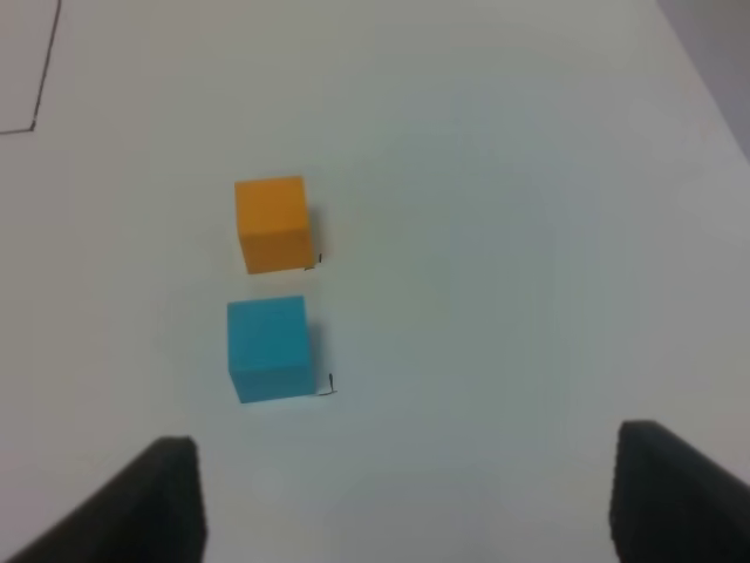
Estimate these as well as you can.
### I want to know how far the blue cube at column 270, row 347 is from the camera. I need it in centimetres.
36.0

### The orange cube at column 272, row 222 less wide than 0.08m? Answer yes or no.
yes

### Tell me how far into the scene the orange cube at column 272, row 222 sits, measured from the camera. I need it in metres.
0.404

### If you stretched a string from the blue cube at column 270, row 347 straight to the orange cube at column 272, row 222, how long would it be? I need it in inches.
3.2

